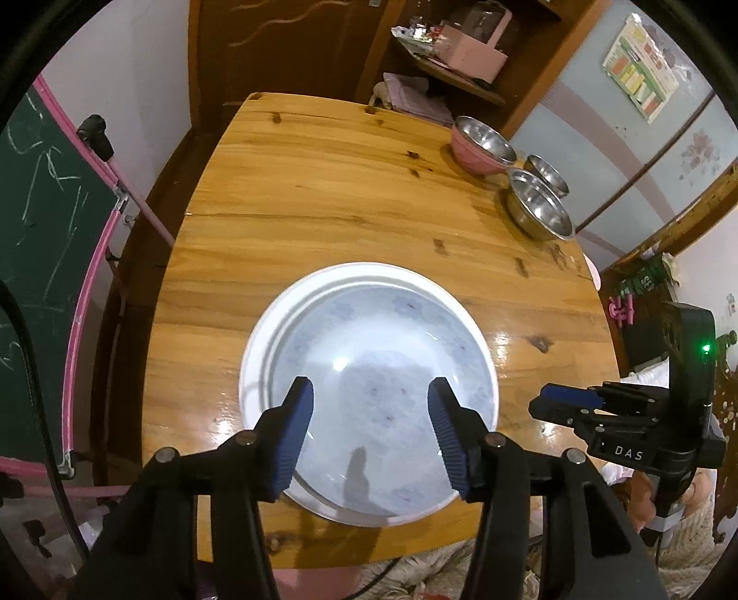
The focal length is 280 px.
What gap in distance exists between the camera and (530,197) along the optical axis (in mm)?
409

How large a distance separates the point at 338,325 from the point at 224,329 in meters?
0.098

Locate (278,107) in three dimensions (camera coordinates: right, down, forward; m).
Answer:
(-0.146, -0.340, 0.362)

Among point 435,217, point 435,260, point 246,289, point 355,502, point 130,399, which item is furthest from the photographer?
point 130,399

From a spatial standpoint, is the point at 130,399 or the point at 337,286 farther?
the point at 130,399

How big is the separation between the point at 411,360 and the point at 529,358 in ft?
0.546

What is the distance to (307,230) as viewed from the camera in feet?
0.911

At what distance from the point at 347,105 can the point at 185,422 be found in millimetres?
523

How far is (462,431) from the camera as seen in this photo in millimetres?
83

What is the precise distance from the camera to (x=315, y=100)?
39.4cm

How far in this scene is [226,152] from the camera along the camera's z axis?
0.967 feet

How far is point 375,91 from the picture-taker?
100.1 cm

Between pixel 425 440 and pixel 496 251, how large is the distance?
26.4 cm

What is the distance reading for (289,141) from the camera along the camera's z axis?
33.0 cm

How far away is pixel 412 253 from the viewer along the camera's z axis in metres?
0.303

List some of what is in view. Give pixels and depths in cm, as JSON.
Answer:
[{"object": "pale floral plate", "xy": [378, 360], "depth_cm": 22.9}, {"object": "pink bowl", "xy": [478, 159], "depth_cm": 36.9}, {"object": "small steel bowl", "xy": [549, 173], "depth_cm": 44.9}, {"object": "large steel bowl", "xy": [540, 210], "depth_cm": 41.0}]

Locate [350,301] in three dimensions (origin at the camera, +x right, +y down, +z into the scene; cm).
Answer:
(-1.3, -0.9, 22.4)

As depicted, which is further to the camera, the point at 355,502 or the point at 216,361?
the point at 216,361
